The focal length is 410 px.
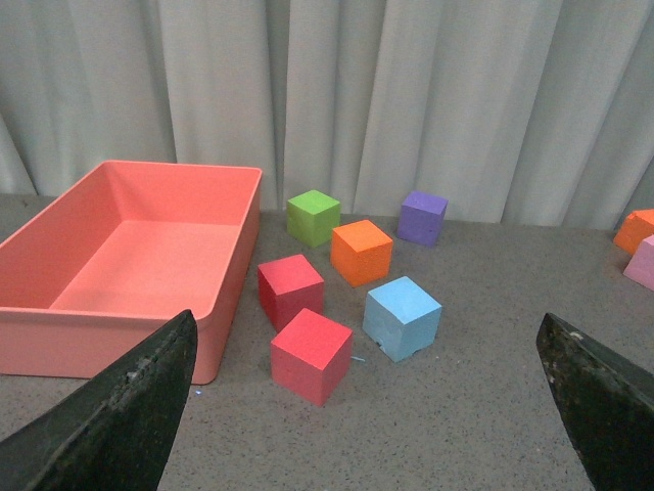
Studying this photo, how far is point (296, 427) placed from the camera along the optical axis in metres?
0.378

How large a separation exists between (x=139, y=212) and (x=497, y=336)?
0.558m

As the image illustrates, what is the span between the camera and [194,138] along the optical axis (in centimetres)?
66.8

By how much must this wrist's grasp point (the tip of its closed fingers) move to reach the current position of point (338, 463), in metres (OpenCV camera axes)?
(0.000, 0.165, 0.250)

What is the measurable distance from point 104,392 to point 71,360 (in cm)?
38.7

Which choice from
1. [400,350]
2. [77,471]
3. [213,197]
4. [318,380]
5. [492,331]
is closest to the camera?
[77,471]

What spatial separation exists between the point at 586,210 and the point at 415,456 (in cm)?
59.8

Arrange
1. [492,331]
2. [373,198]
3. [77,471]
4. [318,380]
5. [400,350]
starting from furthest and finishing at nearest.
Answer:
[373,198] → [492,331] → [400,350] → [318,380] → [77,471]

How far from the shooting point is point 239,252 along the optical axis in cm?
48.5

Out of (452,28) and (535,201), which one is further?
(535,201)

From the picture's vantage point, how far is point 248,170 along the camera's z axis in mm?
612

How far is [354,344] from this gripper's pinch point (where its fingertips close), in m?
0.378

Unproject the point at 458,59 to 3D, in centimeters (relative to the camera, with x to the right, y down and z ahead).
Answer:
(19.2, -27.9, 59.1)

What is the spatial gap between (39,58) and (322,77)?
43.4 cm

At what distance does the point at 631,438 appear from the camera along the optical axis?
0.072 m

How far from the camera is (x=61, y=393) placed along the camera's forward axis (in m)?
0.392

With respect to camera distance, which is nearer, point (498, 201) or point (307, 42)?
point (307, 42)

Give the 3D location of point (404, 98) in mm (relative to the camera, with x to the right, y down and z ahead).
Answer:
(115, -226, 601)

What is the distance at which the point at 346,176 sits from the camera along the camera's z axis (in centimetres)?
70.3

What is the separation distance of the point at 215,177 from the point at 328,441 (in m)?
0.416

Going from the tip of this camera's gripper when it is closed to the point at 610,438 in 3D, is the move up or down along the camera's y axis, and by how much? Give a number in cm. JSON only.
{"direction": "down", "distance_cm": 1.7}

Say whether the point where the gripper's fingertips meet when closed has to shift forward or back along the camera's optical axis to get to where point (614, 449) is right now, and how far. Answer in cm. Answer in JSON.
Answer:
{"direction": "back", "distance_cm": 2.6}

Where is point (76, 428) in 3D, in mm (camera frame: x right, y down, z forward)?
(-38, 27, 62)

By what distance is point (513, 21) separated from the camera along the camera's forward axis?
55.3cm

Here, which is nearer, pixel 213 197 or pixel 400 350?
pixel 400 350

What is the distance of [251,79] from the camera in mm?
599

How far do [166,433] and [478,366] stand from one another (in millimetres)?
429
